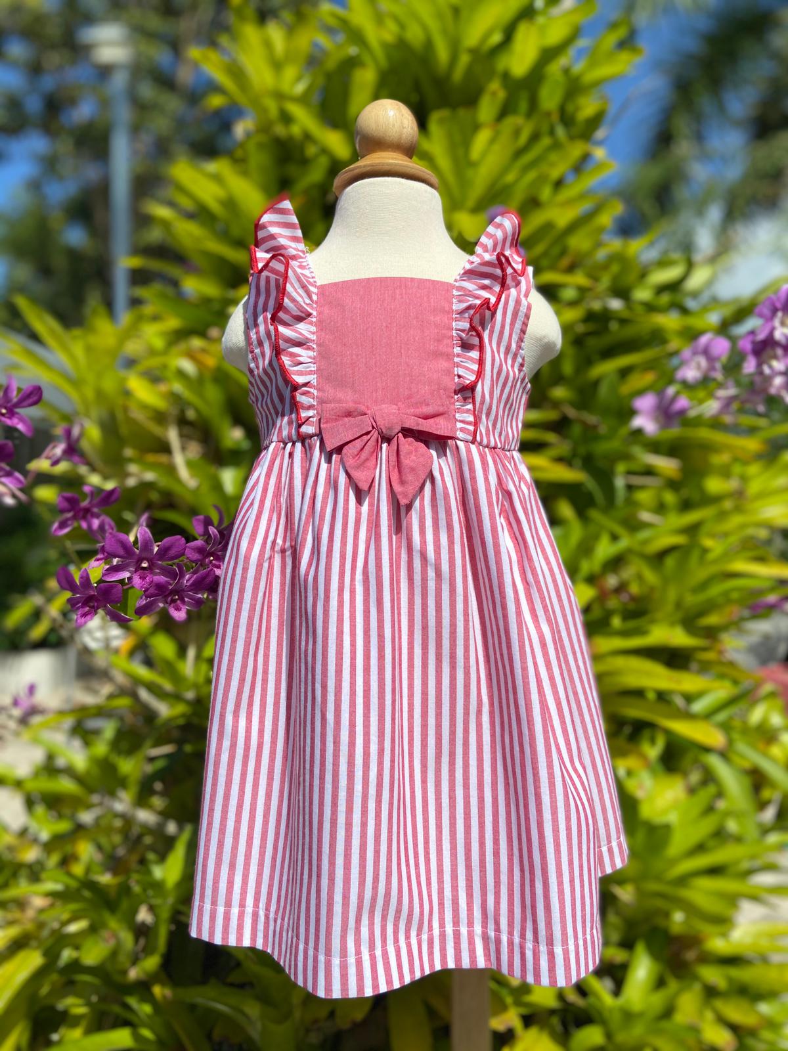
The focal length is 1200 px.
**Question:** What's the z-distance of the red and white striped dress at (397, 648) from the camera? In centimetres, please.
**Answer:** 84.3cm

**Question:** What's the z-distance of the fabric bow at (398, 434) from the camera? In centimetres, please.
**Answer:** 85.0cm

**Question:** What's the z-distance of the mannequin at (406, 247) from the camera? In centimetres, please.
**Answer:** 88.6cm

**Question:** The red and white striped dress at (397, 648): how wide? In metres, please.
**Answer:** 0.264m

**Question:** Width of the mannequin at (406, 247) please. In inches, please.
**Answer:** 9.8in

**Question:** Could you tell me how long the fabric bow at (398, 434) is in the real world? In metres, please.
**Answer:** 0.095m

